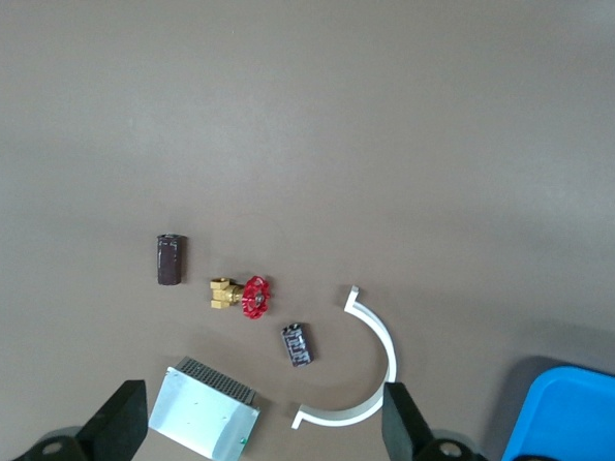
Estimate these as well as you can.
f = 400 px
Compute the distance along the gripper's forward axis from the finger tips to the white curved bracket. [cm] 31.9
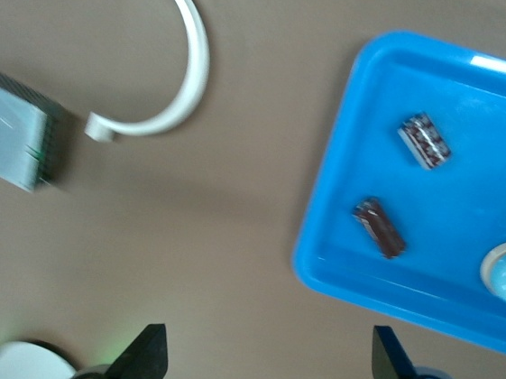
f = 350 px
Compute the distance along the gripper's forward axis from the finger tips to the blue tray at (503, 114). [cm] 17.0
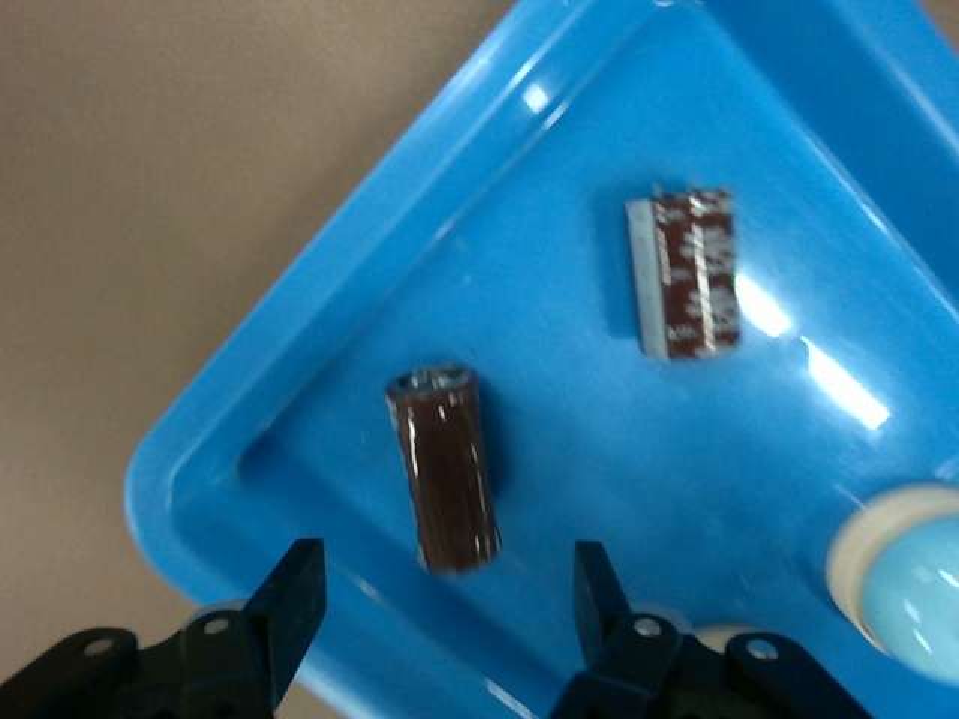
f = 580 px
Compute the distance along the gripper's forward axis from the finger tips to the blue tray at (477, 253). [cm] 2.8
